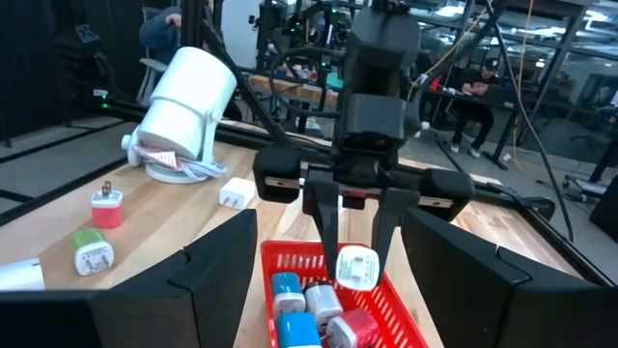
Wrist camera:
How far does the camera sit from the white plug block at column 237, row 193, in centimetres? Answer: I'd estimate 44.5 cm.
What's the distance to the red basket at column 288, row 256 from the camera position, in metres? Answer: The camera is 0.314 m from the red basket at column 288, row 256.
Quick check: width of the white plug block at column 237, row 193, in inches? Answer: Probably around 1.9 in.
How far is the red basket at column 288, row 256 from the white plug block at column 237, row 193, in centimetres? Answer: 16.2 cm
